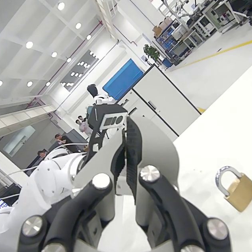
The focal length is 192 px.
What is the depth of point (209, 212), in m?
0.304
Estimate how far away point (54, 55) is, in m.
5.741
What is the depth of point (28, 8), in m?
3.845
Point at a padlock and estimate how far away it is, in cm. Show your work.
Location: (241, 192)
Endpoints: (224, 197), (245, 174)
Size in the image = sqrt((245 - 224)**2 + (197 - 174)**2) = 31 px
Actual size ~ 4.3 cm
Distance = focal length * actual size / size in the image = 192 * 4.3 / 31 = 26.6 cm
